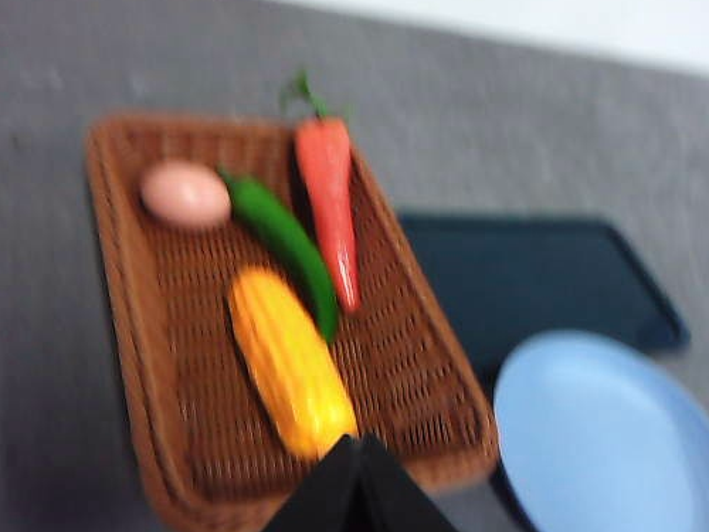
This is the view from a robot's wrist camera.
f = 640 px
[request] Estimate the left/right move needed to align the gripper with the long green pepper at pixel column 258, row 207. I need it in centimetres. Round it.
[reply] left: 7
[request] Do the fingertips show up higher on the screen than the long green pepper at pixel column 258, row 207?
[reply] no
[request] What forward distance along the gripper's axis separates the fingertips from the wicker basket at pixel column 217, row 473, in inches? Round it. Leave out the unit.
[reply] 8
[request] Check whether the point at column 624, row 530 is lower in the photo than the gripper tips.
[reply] yes
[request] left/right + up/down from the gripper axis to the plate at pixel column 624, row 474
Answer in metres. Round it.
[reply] right: 0.19, then down: 0.21
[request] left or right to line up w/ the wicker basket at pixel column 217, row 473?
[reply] left
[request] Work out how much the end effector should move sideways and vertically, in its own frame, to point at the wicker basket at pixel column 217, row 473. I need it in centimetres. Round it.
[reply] left: 8, then down: 14
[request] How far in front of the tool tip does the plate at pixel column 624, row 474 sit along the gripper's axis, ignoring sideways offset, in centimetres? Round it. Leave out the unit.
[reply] 29
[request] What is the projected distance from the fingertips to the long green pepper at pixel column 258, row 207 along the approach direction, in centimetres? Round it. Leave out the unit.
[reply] 34
